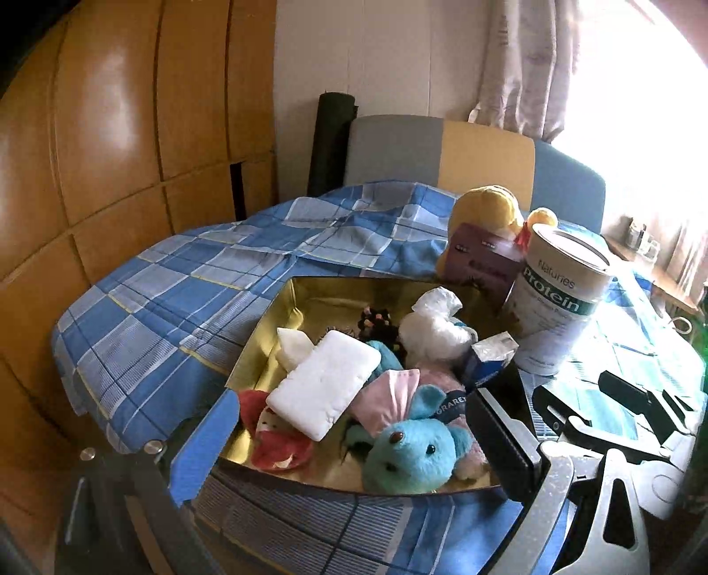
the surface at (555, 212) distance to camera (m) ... 0.785
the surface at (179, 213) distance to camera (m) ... 0.830
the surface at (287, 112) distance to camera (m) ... 1.150
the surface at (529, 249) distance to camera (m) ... 0.277
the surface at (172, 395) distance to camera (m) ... 0.264
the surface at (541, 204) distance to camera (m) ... 0.797
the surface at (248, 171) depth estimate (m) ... 1.127
